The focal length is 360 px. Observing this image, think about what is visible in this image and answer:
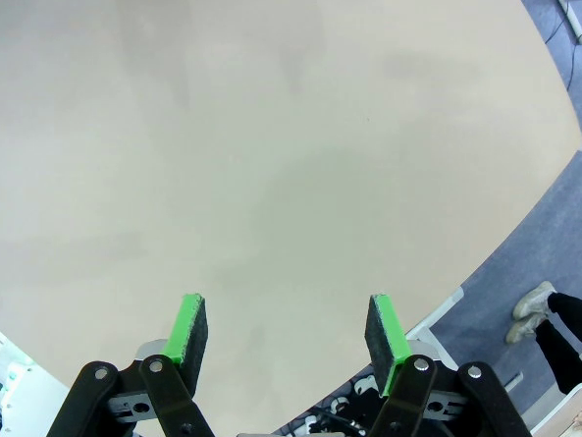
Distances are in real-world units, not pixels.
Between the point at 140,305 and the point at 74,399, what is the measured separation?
8.48 inches

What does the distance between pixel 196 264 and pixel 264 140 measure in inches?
4.31

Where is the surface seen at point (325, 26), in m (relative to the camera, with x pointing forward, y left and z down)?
(0.233, -0.025, -0.141)

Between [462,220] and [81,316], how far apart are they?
35.5 centimetres

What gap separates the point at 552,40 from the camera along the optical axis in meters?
1.126

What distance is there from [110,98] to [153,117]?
1.46 inches

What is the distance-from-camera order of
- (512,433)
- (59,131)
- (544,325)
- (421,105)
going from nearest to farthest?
1. (512,433)
2. (59,131)
3. (421,105)
4. (544,325)

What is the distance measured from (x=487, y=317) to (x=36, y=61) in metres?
1.788

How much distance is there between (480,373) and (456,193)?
0.760ft

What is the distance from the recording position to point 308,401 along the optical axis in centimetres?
33.3

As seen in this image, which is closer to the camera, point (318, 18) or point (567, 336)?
point (318, 18)

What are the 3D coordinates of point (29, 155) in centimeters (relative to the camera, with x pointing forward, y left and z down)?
(22.4, 20.6, -5.1)

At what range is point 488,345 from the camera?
1.521m

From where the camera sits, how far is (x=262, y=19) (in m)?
0.225

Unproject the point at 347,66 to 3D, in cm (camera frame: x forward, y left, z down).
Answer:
(24.4, -4.2, -11.3)

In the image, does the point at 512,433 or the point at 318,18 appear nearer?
the point at 512,433

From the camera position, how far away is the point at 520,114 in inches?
10.88

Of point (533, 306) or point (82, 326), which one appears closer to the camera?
point (82, 326)

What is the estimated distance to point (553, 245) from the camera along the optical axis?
1.423 metres

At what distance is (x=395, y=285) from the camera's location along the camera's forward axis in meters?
0.305

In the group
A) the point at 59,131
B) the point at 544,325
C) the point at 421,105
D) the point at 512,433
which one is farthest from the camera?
the point at 544,325

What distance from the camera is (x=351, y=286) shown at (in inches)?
11.75

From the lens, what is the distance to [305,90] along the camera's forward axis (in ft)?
0.805
